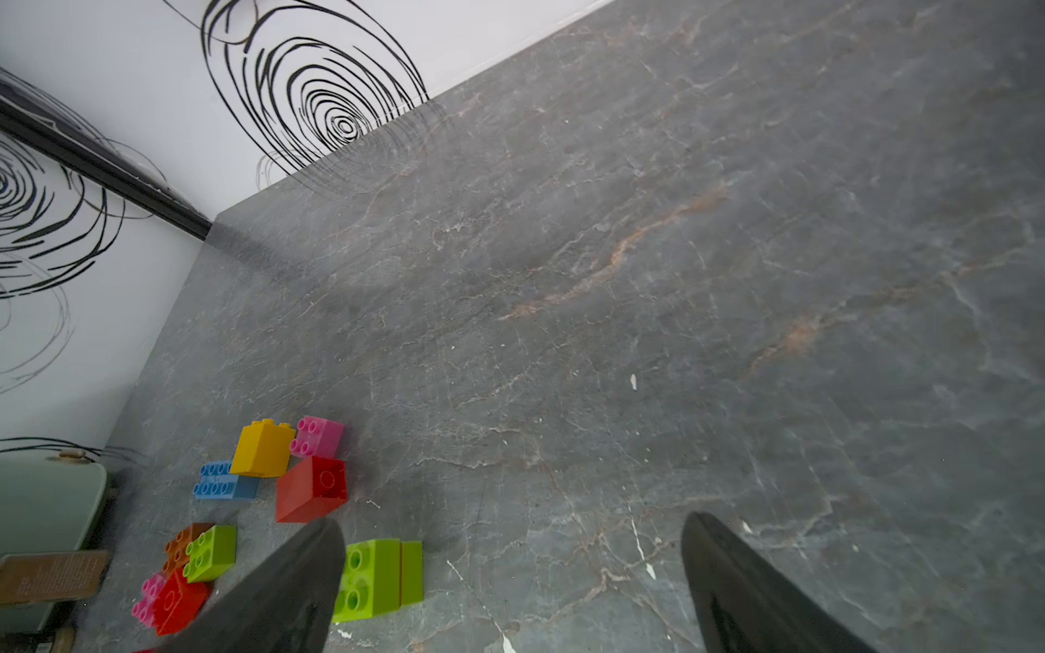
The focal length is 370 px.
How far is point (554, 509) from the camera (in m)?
0.212
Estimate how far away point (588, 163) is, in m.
0.305
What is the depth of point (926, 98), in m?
0.203
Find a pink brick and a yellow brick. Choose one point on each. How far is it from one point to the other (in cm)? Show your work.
Pink brick: at (317, 441), depth ≈ 30.1 cm
Yellow brick: at (263, 450), depth ≈ 32.0 cm
Difference in the image plane ≈ 5.9 cm
Depth difference = 32.0 − 30.1 = 1.9 cm
Distance = √(difference in the image plane² + depth difference²) = √(5.9² + 1.9²) = 6.2 cm
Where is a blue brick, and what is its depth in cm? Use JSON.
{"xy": [219, 484], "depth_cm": 33.5}
